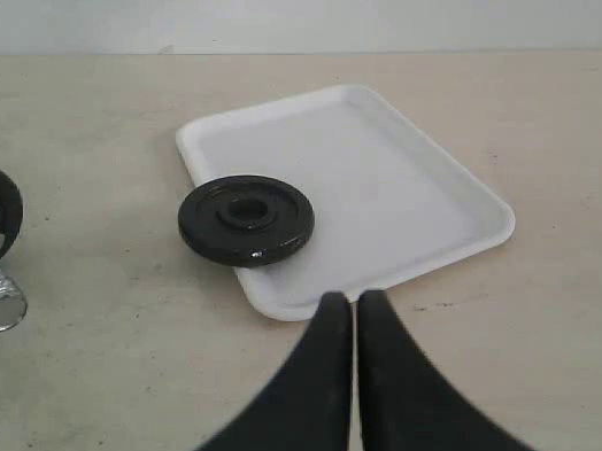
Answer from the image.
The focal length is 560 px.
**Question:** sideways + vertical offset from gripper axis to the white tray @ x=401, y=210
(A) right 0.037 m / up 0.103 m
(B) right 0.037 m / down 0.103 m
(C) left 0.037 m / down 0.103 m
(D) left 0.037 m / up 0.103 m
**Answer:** B

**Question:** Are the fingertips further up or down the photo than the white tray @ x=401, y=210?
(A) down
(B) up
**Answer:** A

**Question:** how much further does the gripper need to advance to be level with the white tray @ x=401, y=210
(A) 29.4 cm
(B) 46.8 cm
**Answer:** A

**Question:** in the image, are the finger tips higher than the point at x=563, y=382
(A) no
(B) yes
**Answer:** B

